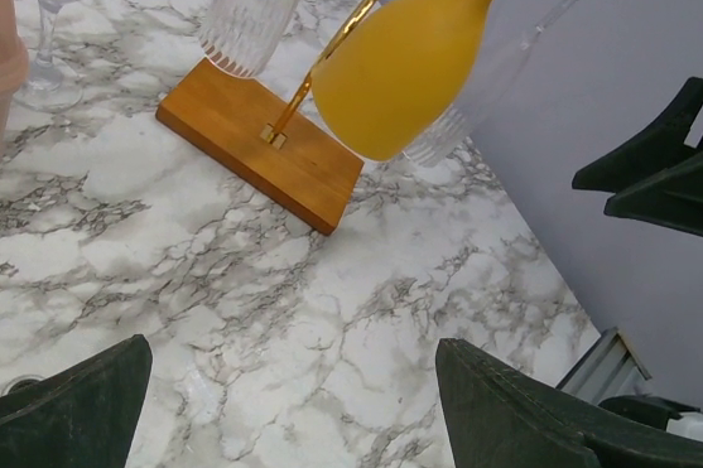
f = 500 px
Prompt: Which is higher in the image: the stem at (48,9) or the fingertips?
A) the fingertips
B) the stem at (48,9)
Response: B)

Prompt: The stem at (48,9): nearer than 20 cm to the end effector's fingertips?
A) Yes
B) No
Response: B)

